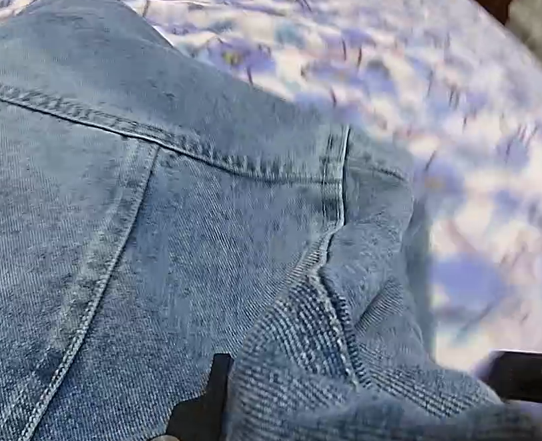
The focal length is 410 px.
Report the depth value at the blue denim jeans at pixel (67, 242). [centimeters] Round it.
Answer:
about 14 centimeters
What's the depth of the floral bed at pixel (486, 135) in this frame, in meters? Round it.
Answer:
about 0.34 meters
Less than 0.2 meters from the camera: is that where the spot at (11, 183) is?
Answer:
yes
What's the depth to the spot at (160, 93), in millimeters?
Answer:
about 205 millimeters
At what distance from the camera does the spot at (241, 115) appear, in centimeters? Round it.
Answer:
about 21 centimeters
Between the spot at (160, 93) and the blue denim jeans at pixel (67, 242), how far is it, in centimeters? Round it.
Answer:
about 10 centimeters
